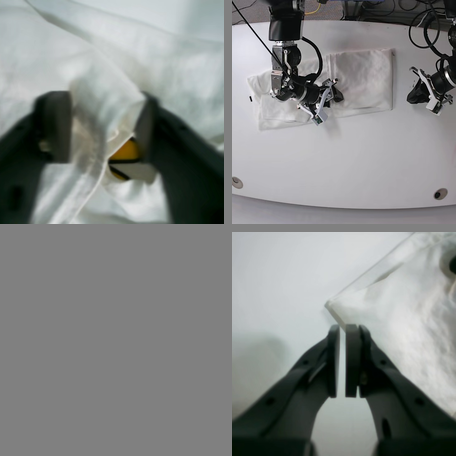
Q1. Camera distance of the point at (147, 212)? No need to be exact. Tell me briefly.
A1. Maybe 0.14 m.

Q2. I'm wondering how far the point at (147, 212) is from the t-shirt at pixel (182, 78). No need to be exact. Tell me briefly.
A2. About 0.11 m, straight-line.

Q3. How far back from the lens is the point at (172, 14)? No need to be exact. Tell me briefly.
A3. Roughly 0.14 m.

Q4. Please tell me the depth of the t-shirt at pixel (182, 78) as seen from the camera. No need to be exact. Tell me briefly.
A4. 0.14 m from the camera.

Q5. The point at (195, 117) vs the point at (109, 30), which is nearer the lens? Tell me briefly.
A5. It's the point at (195, 117).

Q6. How far back from the lens is the point at (43, 14)? No need to be exact. Tell me briefly.
A6. I'd say 0.18 m.

Q7. Camera distance of the point at (189, 92)? No need to be exact. Tell me briefly.
A7. It's roughly 0.14 m from the lens.

Q8. Along the viewing direction, how far away is the point at (140, 14)? No need to be exact. Tell me briefly.
A8. I'd say 0.15 m.

